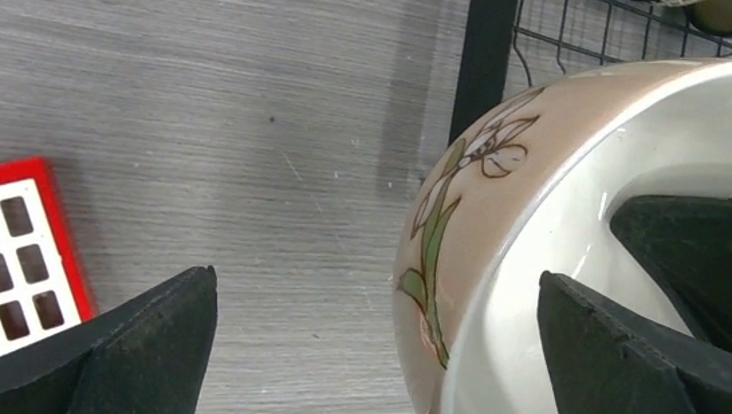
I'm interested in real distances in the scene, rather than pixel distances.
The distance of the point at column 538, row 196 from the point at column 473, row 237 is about 14 mm.
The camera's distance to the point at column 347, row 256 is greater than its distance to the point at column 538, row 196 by 251 mm.
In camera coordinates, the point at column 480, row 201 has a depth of 104 mm.
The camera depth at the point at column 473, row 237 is 101 mm.
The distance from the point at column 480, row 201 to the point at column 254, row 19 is 253 mm.
